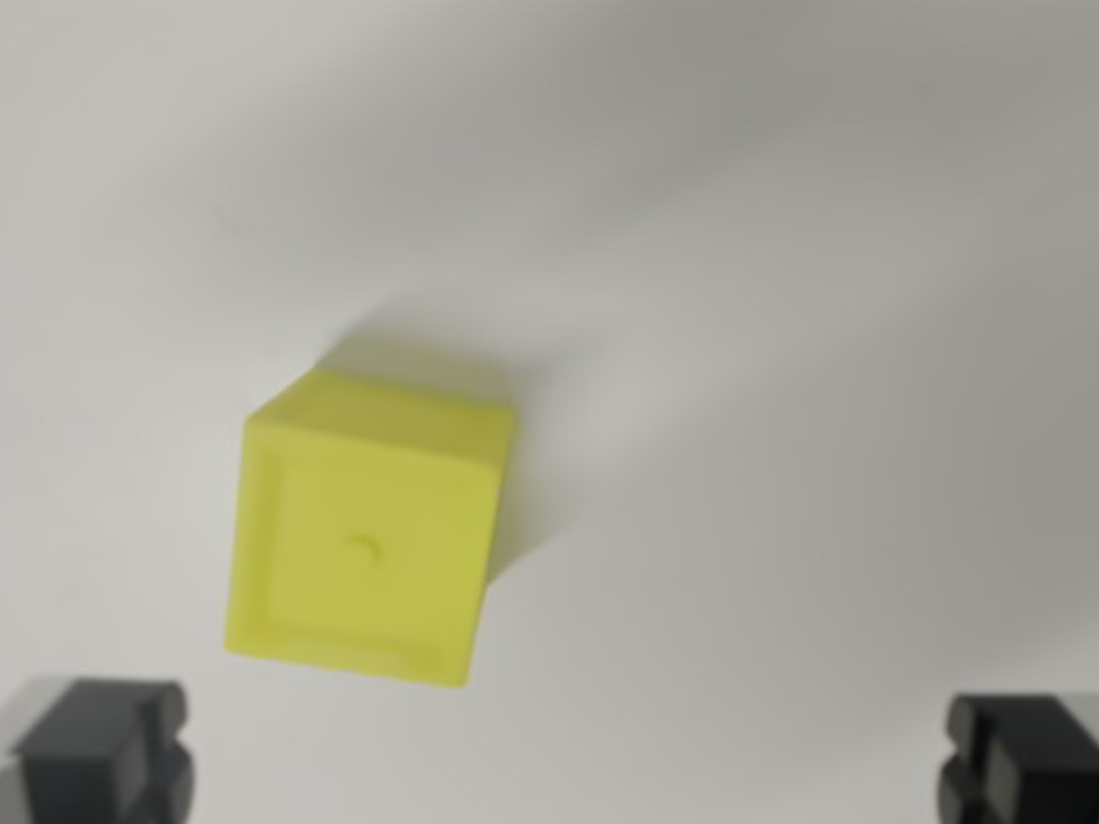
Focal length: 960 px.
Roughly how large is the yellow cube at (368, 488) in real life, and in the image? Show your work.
Physical size ≈ 7.3 cm
Edges: (338, 666), (387, 384)
Size in pixels = √((387 − 338)² + (666 − 384)²) = 286 px
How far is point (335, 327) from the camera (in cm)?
24.7
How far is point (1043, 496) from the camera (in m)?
0.26
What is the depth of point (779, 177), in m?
0.24
